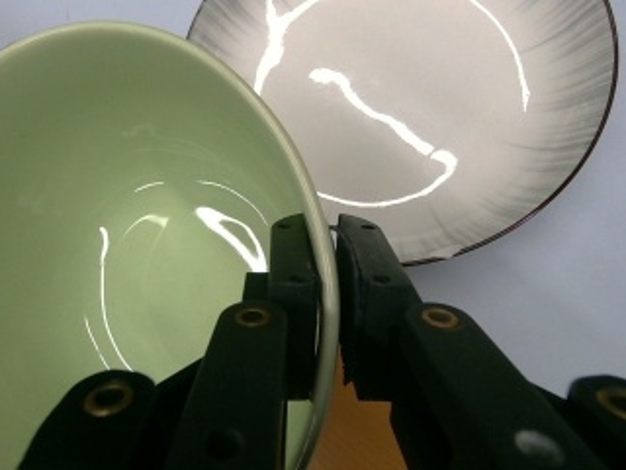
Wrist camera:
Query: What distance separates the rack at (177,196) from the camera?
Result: Not in the image
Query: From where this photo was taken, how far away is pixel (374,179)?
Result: ~19.9 cm
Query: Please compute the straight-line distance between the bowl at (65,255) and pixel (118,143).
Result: ~5.4 cm
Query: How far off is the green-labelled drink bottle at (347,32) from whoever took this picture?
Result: Green-labelled drink bottle not visible
